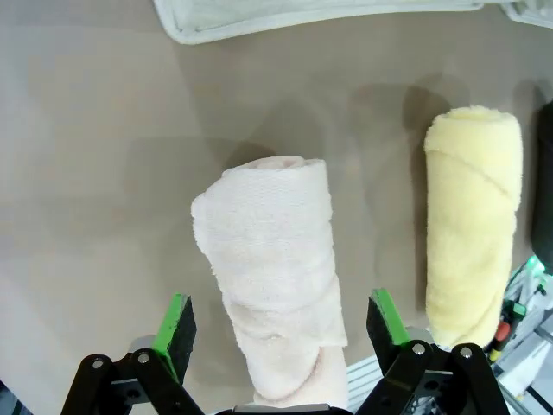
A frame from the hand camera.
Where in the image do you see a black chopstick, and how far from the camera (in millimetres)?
I can't find the black chopstick in this picture.
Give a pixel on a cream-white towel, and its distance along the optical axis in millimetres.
<272, 251>, 152 millimetres
